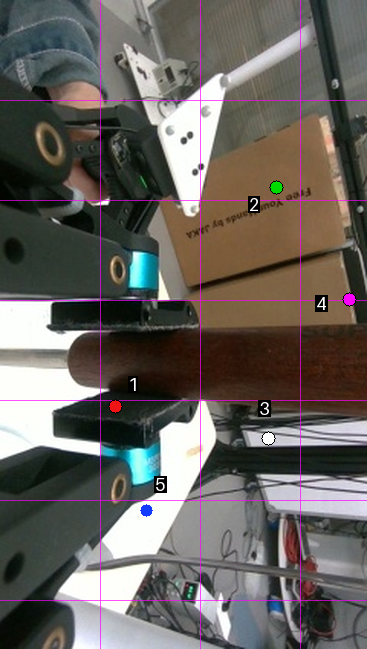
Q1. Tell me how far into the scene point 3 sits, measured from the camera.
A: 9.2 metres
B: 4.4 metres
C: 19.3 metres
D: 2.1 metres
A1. D

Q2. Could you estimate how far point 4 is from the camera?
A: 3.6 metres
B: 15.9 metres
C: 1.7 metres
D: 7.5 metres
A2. C

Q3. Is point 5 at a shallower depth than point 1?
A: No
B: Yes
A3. A

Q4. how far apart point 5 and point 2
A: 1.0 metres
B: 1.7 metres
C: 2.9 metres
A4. B

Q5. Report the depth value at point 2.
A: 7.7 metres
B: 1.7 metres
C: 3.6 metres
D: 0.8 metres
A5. B

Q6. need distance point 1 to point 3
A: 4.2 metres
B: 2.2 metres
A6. B

